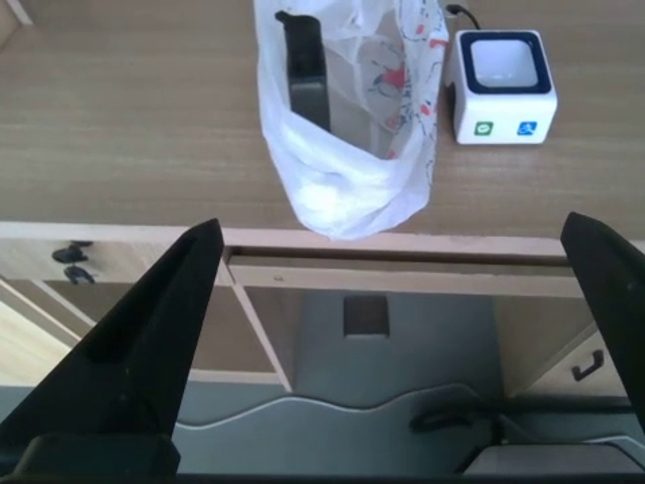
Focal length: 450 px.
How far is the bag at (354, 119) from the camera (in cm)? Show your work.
Physical size ≈ 13.8 cm
Endpoints: (261, 119), (436, 119)
Size in the image = 436 - 261 = 175 px
Depth = focal length · physical size / size in the image = 450 · 13.8 / 175 = 35.5 cm
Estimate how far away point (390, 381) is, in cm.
105.9
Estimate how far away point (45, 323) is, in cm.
68.9
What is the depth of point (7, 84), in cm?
53.6
